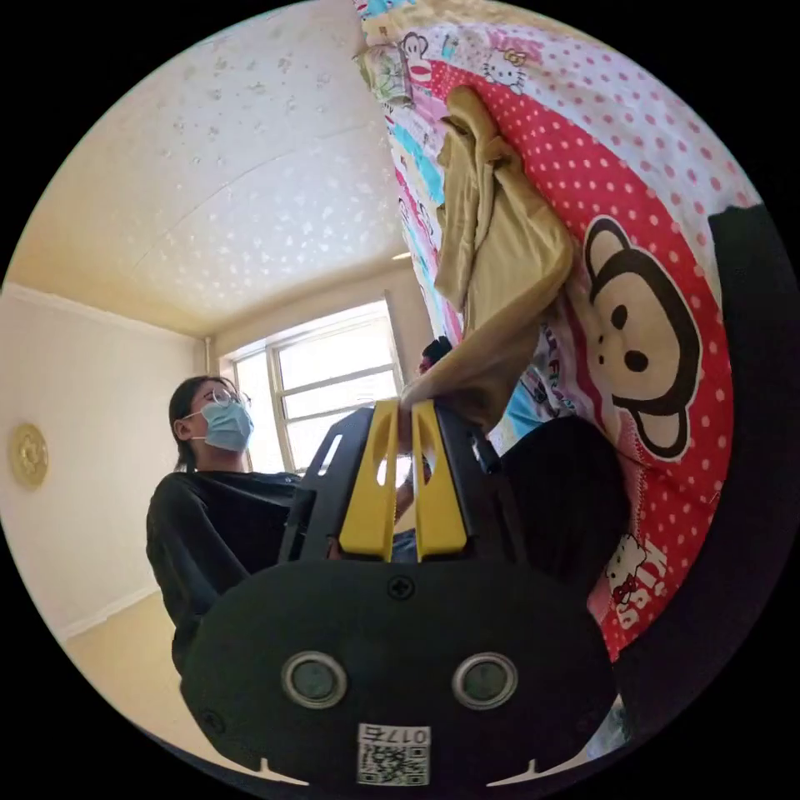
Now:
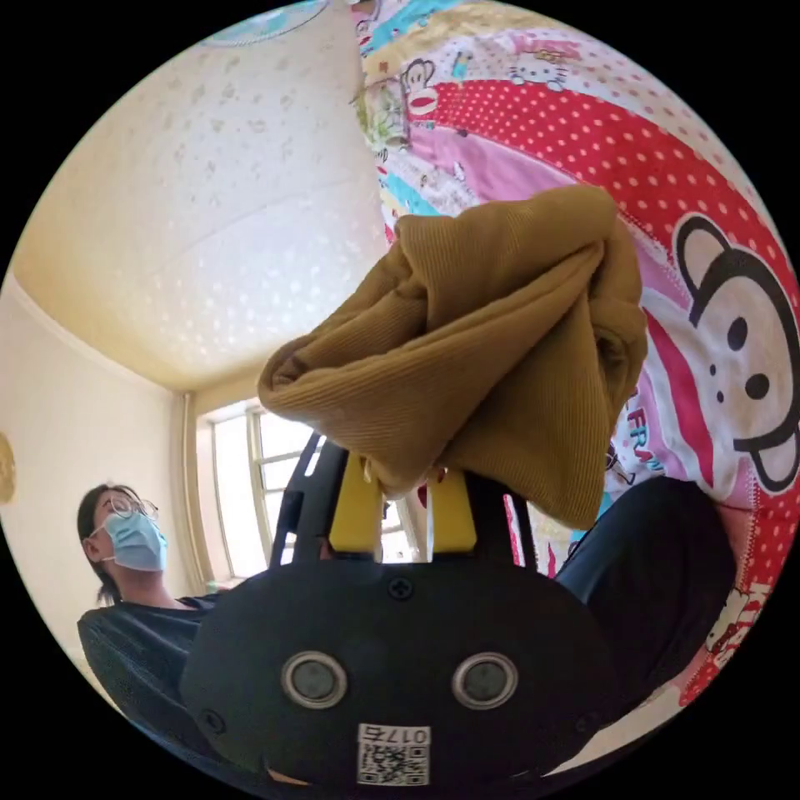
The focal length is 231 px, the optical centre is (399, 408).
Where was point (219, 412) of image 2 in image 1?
[240, 351]
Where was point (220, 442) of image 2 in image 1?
[242, 380]
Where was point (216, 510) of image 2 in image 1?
hidden
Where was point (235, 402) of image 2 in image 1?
[255, 341]
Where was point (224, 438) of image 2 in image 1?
[246, 375]
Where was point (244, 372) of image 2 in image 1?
[262, 310]
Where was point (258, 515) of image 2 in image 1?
[281, 443]
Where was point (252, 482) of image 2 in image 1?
[275, 413]
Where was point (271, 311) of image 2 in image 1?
[285, 252]
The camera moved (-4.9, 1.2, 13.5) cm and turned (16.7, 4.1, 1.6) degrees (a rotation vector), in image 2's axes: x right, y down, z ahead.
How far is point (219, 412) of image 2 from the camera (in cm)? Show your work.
Same point in image 1: (240, 351)
Lens distortion: too large to triangulate
Depth ~ 209.0 cm
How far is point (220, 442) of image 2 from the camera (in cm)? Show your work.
Same point in image 1: (242, 380)
Lens distortion: too large to triangulate
Depth ~ 217.9 cm
